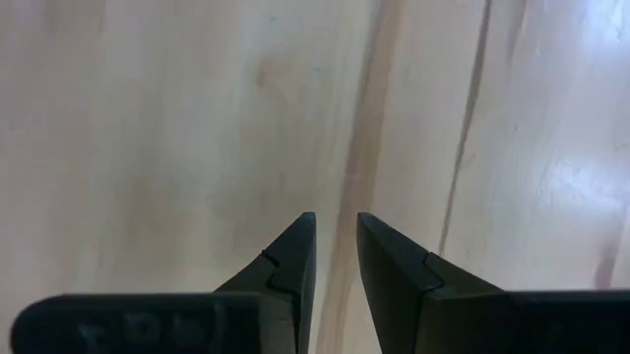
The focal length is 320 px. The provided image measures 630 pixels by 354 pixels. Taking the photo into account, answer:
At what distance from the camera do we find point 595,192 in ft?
0.452

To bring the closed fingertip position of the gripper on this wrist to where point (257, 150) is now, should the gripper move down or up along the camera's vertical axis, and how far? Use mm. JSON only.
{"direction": "up", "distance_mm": 27}

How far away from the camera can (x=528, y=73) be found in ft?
0.417

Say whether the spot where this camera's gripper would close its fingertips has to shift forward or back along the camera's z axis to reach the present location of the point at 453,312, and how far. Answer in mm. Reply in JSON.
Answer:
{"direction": "back", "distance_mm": 62}

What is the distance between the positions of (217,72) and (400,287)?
0.289 feet

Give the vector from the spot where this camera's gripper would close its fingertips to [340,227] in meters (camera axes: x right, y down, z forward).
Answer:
(0.000, 0.001, 0.012)

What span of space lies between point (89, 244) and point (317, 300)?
83 mm

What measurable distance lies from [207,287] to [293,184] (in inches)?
1.92

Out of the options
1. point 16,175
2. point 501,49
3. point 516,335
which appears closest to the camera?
point 516,335

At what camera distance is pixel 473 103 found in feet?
0.409

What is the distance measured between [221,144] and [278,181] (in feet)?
0.077

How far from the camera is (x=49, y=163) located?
104mm

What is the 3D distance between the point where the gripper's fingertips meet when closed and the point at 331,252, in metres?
0.017

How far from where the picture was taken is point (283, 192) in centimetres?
11.7

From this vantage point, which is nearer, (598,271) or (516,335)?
(516,335)

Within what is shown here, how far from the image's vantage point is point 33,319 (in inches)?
1.36

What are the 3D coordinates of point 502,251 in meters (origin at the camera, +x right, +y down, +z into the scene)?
(0.080, 0.032, 0.133)

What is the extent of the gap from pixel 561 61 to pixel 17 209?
0.207 metres

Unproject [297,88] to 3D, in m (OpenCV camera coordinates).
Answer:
(-0.005, -0.031, 0.114)

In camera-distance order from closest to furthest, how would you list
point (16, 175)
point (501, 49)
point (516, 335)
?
point (516, 335), point (16, 175), point (501, 49)

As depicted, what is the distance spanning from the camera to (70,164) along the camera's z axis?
10.5 cm

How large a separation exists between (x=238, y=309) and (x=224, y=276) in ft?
0.289

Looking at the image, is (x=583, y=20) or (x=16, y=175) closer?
(x=16, y=175)

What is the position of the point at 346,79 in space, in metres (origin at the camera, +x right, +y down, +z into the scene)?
(0.012, -0.035, 0.116)

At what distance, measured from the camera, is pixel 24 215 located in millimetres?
104

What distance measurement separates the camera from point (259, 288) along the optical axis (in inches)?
2.38

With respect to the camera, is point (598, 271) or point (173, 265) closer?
point (173, 265)
